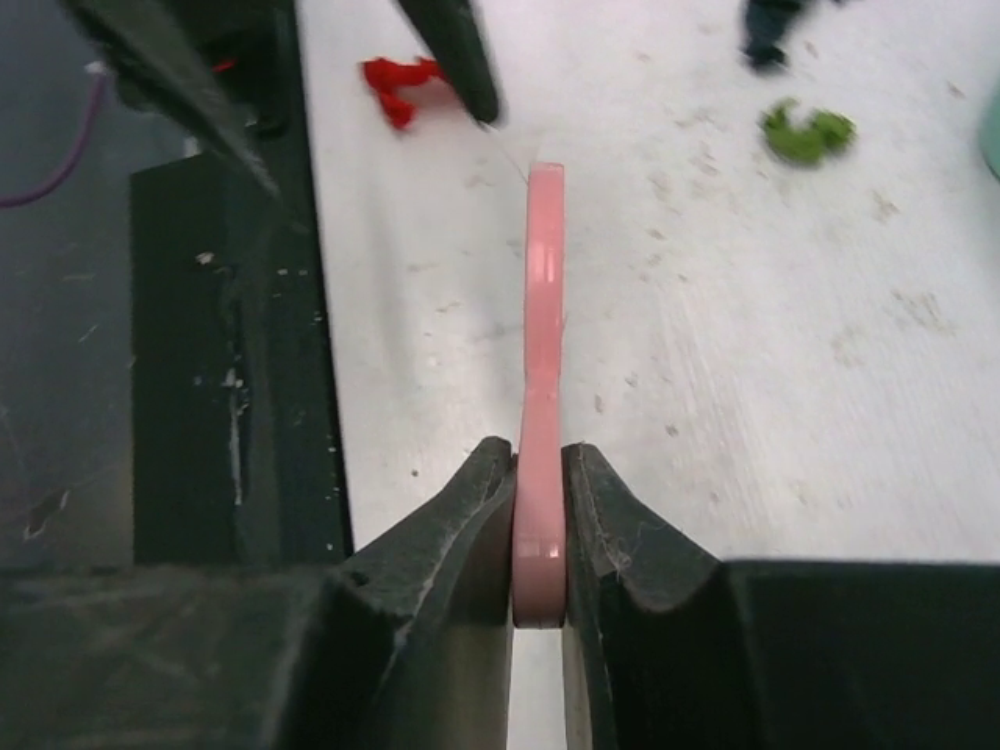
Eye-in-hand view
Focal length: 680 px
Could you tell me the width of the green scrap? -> 34 millimetres or so.
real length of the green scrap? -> Looks like 55 millimetres.
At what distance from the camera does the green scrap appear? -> It's roughly 405 millimetres from the lens.
